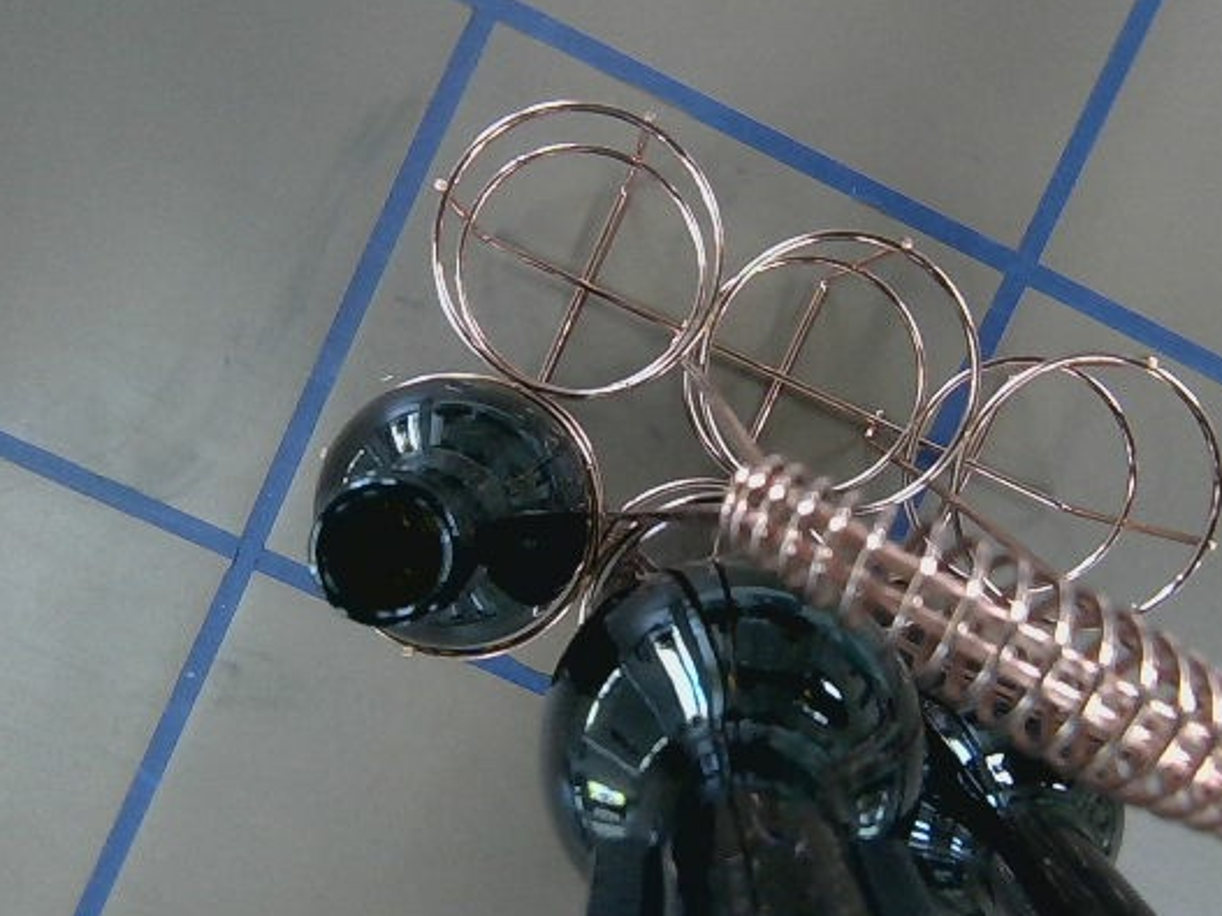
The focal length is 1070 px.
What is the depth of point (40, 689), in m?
0.438
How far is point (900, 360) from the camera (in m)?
0.439
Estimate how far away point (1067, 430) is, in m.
0.447
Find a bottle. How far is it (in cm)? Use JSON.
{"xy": [474, 448], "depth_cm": 26.6}
